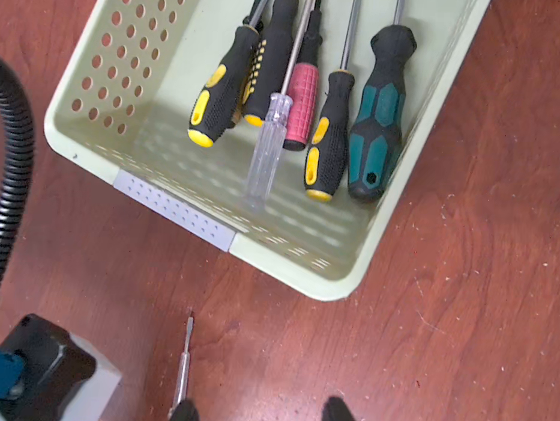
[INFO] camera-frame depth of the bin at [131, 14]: 0.265m
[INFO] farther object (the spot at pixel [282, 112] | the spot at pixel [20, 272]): the spot at pixel [20, 272]
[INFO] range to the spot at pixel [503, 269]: 0.254m
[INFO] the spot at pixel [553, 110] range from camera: 0.256m
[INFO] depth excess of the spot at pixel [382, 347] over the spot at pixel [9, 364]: 0.103m
